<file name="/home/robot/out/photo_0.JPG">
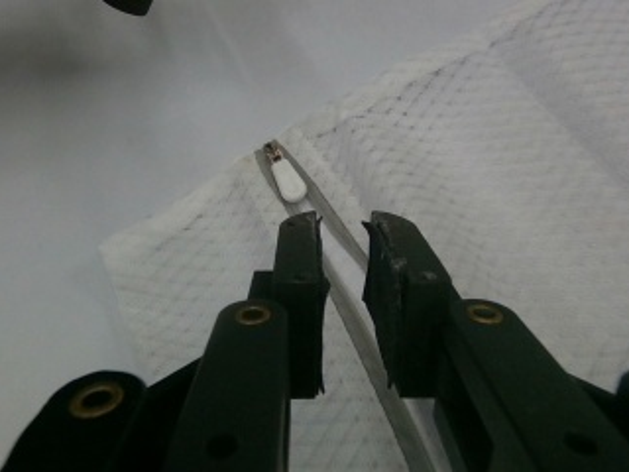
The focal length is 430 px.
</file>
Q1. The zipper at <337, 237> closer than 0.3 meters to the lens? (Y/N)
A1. Y.

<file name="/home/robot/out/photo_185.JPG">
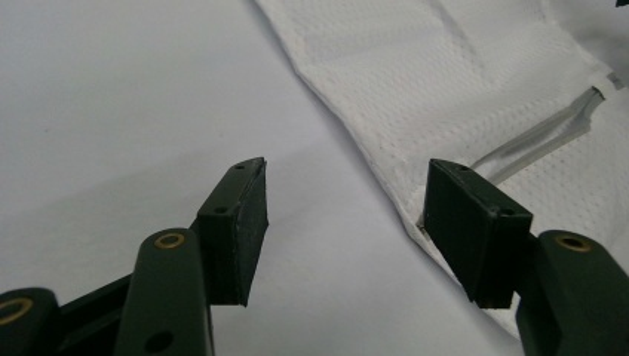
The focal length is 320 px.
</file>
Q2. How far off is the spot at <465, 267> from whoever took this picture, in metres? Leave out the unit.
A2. 0.083

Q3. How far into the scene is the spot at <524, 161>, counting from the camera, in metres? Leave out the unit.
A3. 0.211

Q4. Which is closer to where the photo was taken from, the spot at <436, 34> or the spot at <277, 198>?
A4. spot at <277, 198>

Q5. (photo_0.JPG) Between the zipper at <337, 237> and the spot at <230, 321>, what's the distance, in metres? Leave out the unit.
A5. 0.101

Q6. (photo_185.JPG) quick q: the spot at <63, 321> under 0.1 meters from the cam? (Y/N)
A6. Y.

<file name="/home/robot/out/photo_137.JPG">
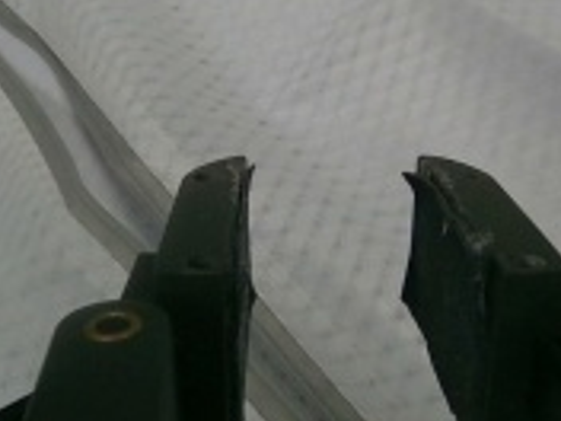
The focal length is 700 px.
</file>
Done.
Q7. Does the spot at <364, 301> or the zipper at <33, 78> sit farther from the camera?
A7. zipper at <33, 78>

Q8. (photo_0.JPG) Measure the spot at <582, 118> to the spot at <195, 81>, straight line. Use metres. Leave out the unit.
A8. 0.178

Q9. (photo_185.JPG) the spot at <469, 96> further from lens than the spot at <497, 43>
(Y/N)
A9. N.

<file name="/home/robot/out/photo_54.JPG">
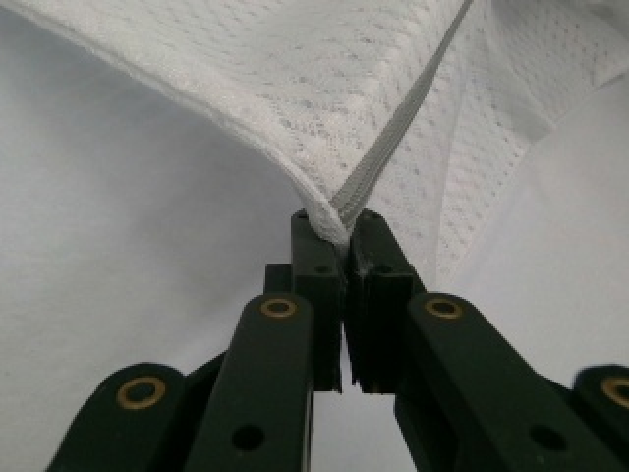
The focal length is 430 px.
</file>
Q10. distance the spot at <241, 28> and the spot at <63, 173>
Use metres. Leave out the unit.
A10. 0.071

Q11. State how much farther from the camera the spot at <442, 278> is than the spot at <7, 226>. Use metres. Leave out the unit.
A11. 0.047

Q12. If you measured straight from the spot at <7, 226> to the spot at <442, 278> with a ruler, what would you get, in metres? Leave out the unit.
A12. 0.129

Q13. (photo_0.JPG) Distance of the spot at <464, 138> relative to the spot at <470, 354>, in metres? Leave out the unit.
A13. 0.129

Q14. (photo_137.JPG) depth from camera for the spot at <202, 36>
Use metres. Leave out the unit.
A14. 0.200

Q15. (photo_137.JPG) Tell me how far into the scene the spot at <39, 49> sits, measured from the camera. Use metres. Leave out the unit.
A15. 0.213

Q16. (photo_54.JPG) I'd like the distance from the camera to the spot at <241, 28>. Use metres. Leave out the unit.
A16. 0.135

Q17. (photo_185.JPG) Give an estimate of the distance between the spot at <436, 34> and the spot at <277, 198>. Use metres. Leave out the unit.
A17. 0.176

